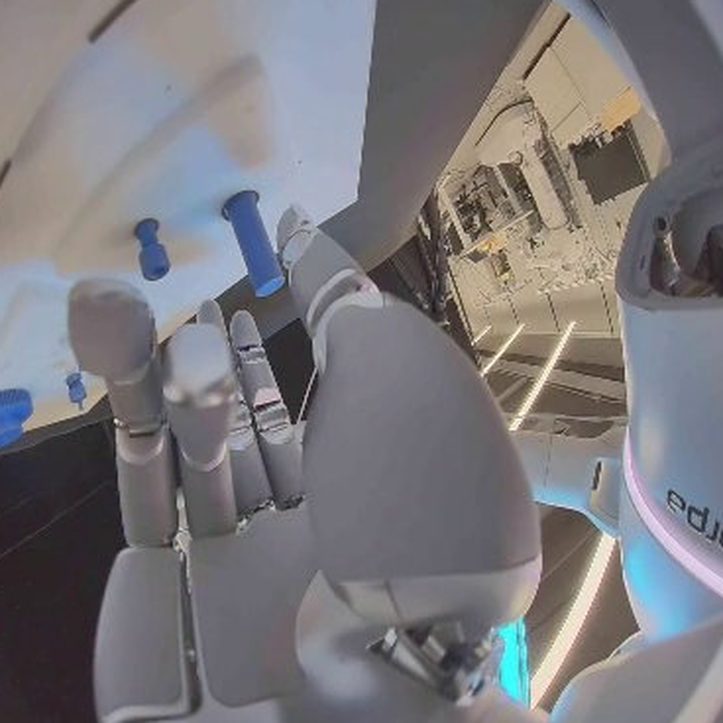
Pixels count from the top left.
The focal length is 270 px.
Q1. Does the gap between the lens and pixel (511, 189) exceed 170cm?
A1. Yes

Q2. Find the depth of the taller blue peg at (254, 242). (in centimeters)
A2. 11.6

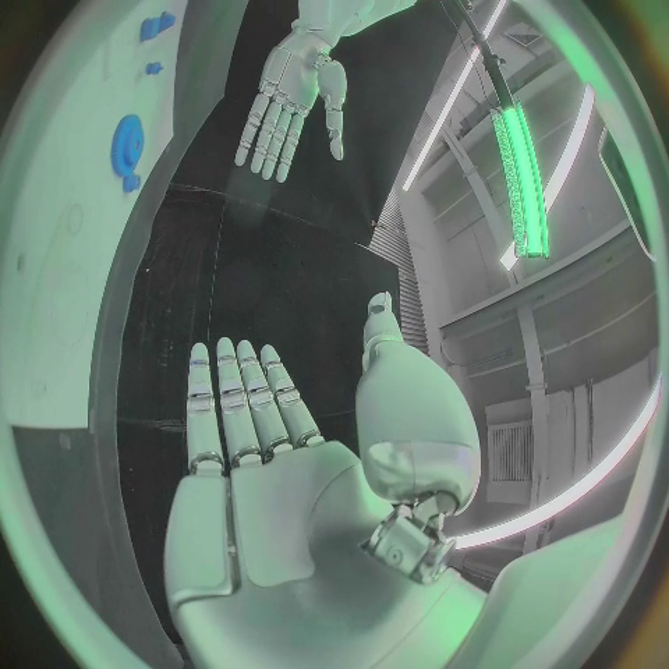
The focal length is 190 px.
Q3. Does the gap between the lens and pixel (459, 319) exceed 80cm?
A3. Yes

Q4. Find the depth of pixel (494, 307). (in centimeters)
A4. 142.6

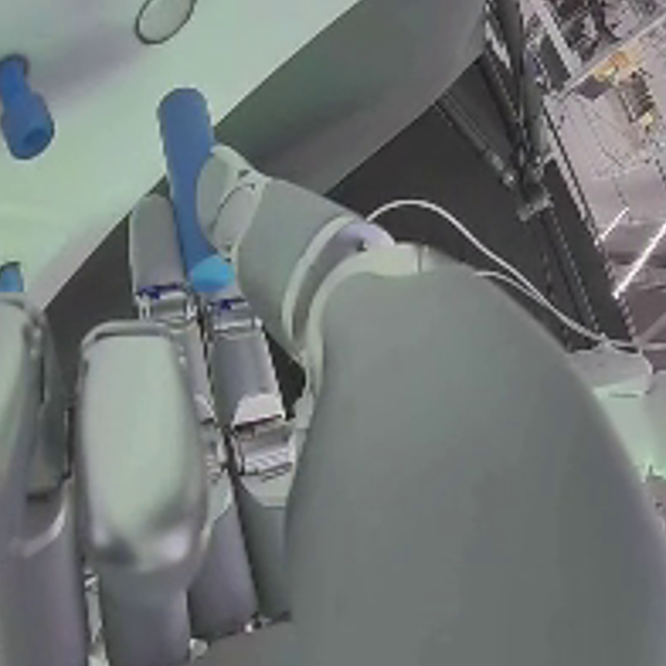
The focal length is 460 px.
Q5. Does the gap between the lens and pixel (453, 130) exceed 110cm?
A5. No

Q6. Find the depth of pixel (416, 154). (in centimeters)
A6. 64.2

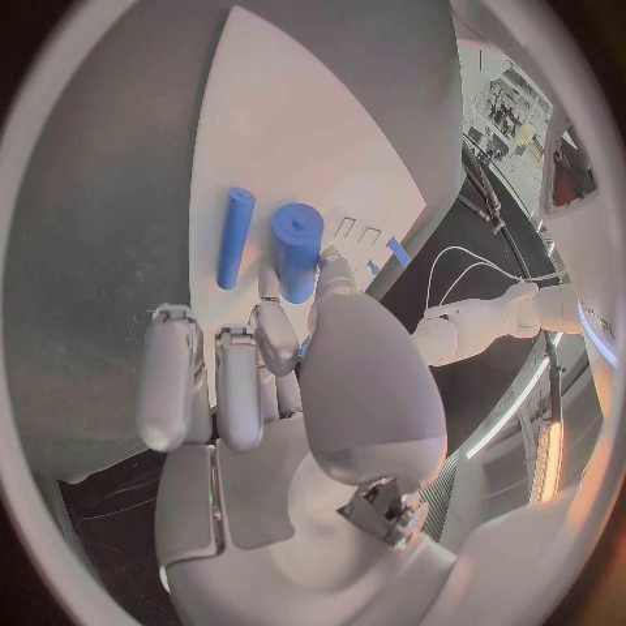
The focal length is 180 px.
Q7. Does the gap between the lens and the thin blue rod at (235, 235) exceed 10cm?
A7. No

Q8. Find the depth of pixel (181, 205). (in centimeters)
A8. 6.9

